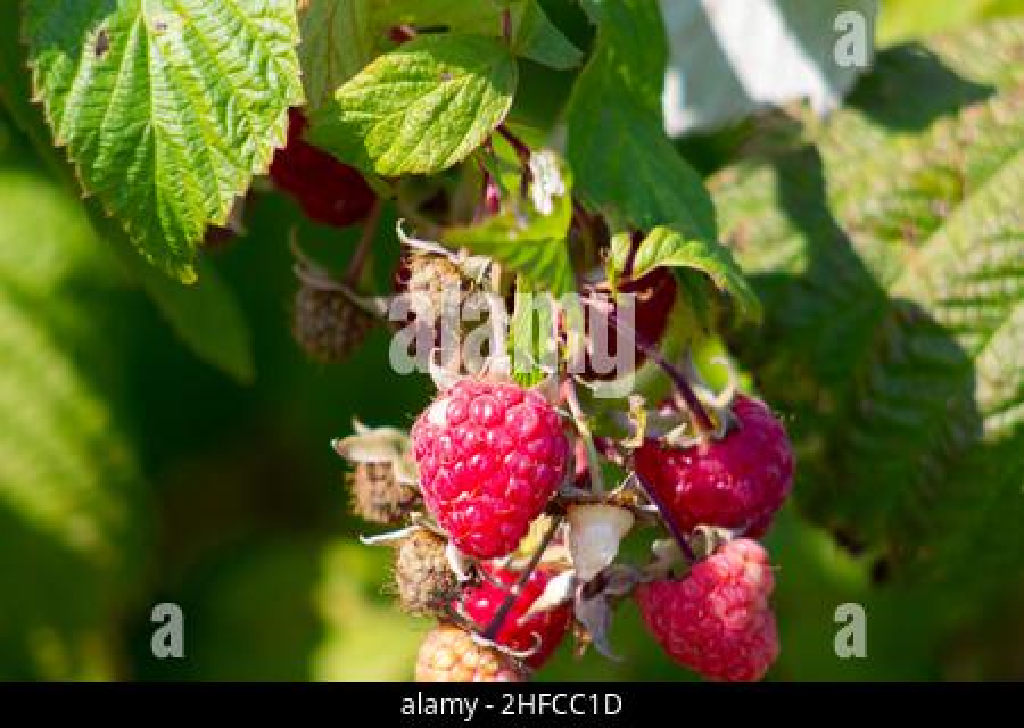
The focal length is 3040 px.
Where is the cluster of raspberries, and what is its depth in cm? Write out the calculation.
Pixel: (522, 483)
Edges: (358, 510), (763, 551)
Size in pixels = sqrt((763 - 358)^2 + (551 - 510)^2) = 407 px
True size ≈ 5.2 cm
Depth = focal length * true size / size in pixels = 3040 * 5.2 / 407 = 38.8 cm
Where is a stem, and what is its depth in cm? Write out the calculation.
Pixel: (519, 583)
Edges: (488, 638), (560, 517)
Size in pixels = sqrt((560 - 488)^2 + (638 - 517)^2) = 141 px
True size ≈ 1.8 cm
Depth = focal length * true size / size in pixels = 3040 * 1.8 / 141 = 38.8 cm
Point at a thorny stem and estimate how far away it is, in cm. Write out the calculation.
Pixel: (665, 367)
Edges: (588, 299), (713, 431)
Size in pixels = sqrt((713 - 588)^2 + (431 - 299)^2) = 182 px
True size ≈ 2.3 cm
Depth = focal length * true size / size in pixels = 3040 * 2.3 / 182 = 38.4 cm
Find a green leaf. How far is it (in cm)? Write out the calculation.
Pixel: (419, 105)
Edges: (319, 144), (515, 67)
Size in pixels = sqrt((515 - 319)^2 + (144 - 67)^2) = 211 px
True size ≈ 2.6 cm
Depth = focal length * true size / size in pixels = 3040 * 2.6 / 211 = 37.5 cm
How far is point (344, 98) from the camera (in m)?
0.374
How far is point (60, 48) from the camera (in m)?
0.377
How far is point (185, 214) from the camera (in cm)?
37.5
